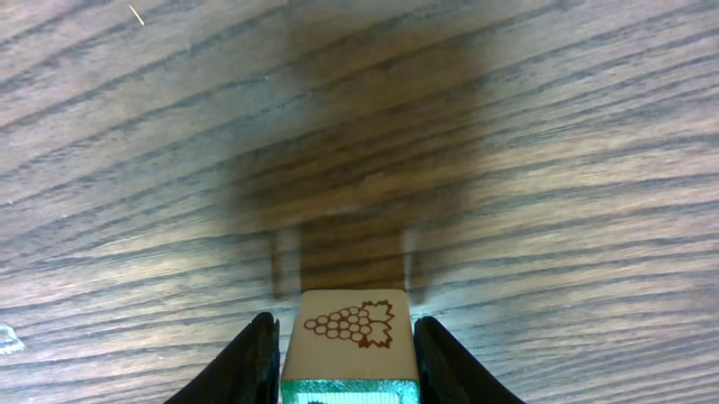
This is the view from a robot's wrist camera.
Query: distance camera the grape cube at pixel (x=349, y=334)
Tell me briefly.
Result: Somewhere near 8.9 cm.
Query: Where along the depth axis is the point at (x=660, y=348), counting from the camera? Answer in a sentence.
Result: It's roughly 10.9 cm from the lens.
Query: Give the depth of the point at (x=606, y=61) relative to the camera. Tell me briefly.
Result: Depth: 7.8 cm.
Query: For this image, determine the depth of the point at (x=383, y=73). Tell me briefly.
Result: Around 8.0 cm.
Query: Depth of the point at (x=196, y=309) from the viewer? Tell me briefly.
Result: Estimated at 10.7 cm.
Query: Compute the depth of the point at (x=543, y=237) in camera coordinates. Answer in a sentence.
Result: The camera is 9.5 cm from the point at (x=543, y=237).
